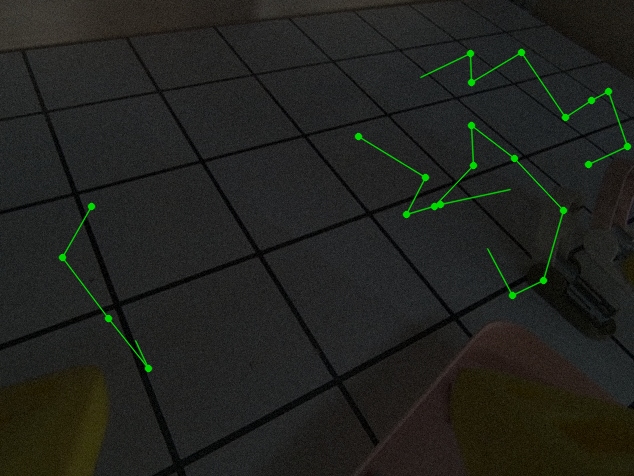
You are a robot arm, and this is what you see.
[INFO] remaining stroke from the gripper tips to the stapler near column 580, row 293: 18.7 cm
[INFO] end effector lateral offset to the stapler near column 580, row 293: 21.3 cm right
